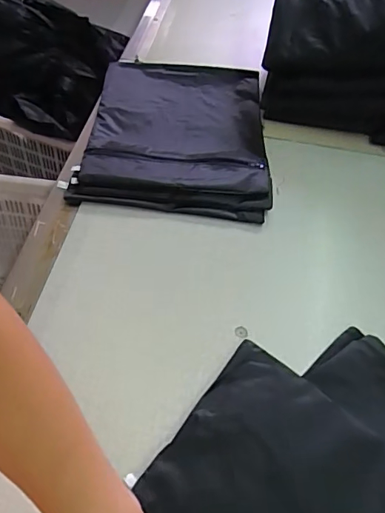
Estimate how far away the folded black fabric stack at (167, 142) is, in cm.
76.1
